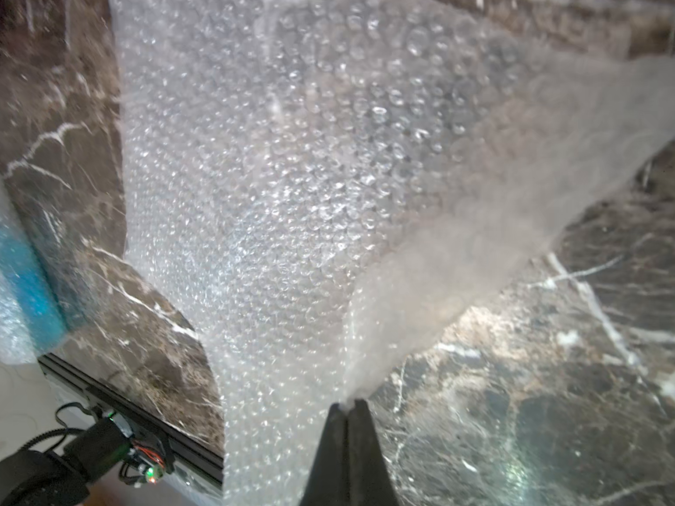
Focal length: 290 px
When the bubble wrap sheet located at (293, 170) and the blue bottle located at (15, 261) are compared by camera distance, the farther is the blue bottle.
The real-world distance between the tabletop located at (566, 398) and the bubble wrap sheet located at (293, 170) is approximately 181 mm.
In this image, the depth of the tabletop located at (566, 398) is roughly 142 mm.
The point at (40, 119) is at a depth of 296 mm.
